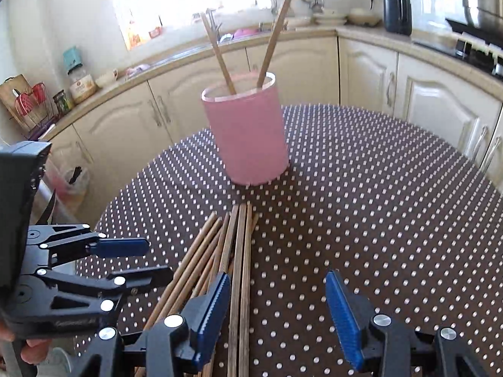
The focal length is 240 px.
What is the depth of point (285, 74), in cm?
90.4
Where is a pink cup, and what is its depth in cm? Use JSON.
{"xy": [245, 122], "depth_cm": 21.2}
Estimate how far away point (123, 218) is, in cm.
27.1
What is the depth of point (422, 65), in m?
0.495
